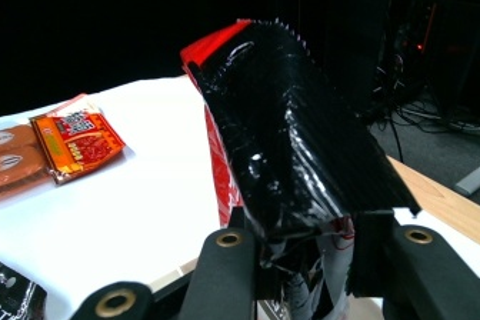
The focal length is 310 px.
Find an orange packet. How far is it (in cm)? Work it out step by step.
Position in the image: (80, 142)
Edge pixels: (45, 152), (108, 121)
Span in pixels = sqrt((108 - 45)^2 + (152 - 121)^2) = 70 px
Real span: about 9.4 cm
Depth = focal length * real span / span in pixels = 310 * 9.4 / 70 = 41.6 cm
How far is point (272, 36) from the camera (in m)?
0.090
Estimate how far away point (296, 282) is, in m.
0.075
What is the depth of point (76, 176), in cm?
36.5
